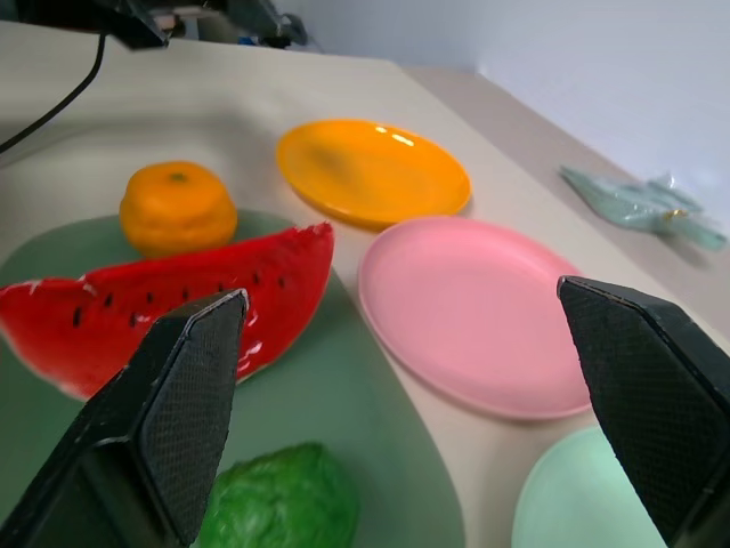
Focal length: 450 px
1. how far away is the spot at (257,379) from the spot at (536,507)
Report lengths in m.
Straight line: 0.155 m.
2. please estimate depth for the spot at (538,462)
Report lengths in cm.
About 23.2 cm from the camera.
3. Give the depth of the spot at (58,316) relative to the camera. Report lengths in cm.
Roughly 17.5 cm.
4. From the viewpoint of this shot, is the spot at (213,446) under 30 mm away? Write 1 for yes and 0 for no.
0
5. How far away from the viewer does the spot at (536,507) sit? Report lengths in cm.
The camera is 21.7 cm from the spot at (536,507).
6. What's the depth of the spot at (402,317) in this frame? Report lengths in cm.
The spot at (402,317) sits about 31.3 cm away.
